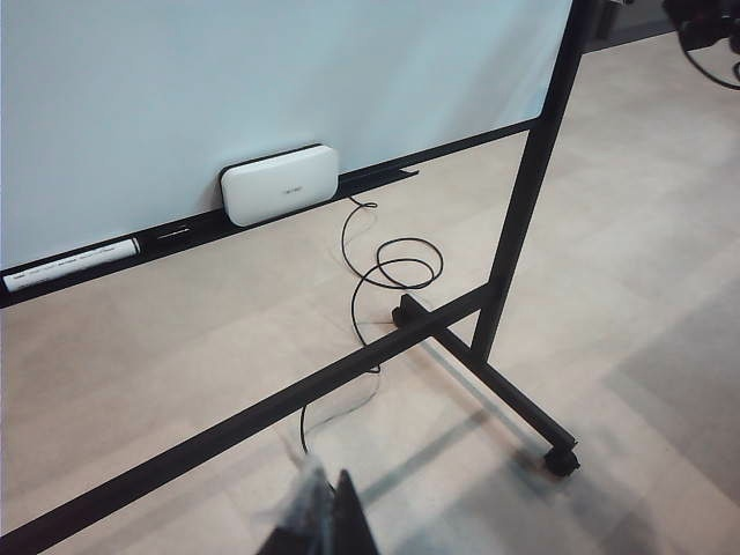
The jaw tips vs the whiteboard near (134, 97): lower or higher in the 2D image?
In the 2D image, the jaw tips appear lower than the whiteboard near (134, 97).
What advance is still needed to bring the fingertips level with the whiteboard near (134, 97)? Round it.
That'd be 39 cm.
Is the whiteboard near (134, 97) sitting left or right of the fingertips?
I'm going with left.
